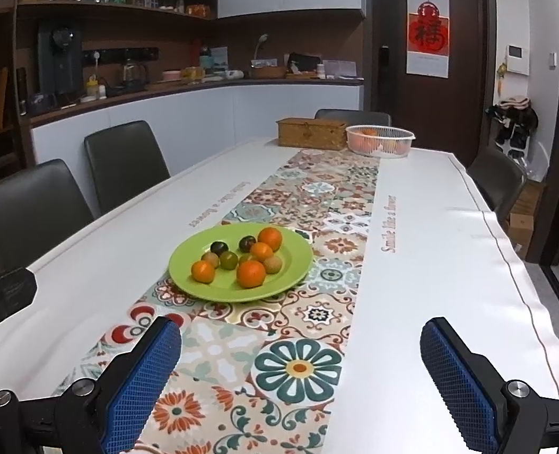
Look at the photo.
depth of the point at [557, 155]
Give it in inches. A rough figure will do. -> 54 inches
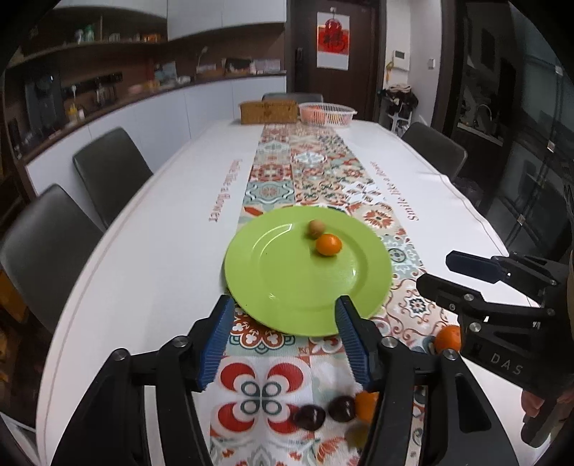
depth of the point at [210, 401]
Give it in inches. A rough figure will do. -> 7 inches
